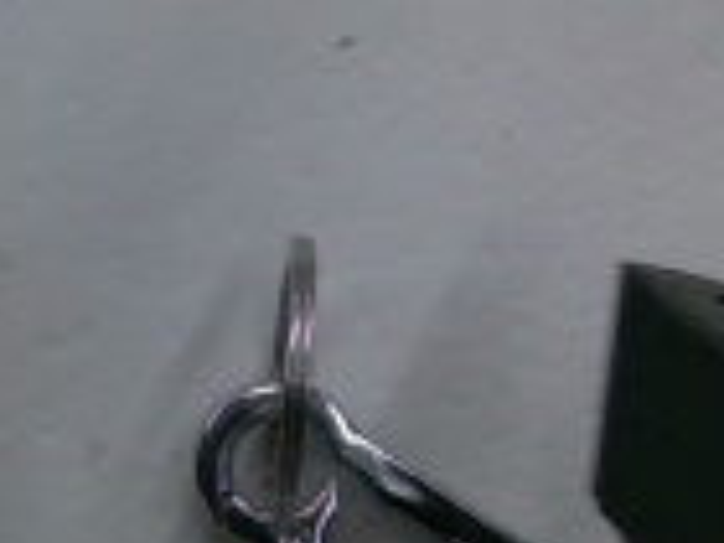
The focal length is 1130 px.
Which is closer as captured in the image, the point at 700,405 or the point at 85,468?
the point at 700,405

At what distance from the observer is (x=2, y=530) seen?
4.82 inches

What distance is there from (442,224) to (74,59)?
0.05 m

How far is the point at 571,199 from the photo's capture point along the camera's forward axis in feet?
0.45

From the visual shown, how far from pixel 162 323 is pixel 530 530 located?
1.86 inches

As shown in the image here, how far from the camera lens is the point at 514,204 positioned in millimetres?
137

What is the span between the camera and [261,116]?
5.36 inches

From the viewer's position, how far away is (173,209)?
0.13 m

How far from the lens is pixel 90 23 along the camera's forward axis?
0.14 metres

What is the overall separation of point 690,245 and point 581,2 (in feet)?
0.11

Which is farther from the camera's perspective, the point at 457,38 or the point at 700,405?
the point at 457,38

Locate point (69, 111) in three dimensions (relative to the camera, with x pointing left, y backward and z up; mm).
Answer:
(36, -134, 20)

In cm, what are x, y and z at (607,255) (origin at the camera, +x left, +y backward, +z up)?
(-2.8, -13.7, 0.2)

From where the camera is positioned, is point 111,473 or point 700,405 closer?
point 700,405

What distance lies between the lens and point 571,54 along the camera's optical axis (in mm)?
142

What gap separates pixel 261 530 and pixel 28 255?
0.04 meters

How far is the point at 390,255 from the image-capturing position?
0.13 meters

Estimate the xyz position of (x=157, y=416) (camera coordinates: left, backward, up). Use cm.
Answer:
(2.4, -12.7, -1.7)

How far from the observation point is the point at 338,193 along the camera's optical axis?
0.14 metres

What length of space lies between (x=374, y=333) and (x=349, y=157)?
2.1cm
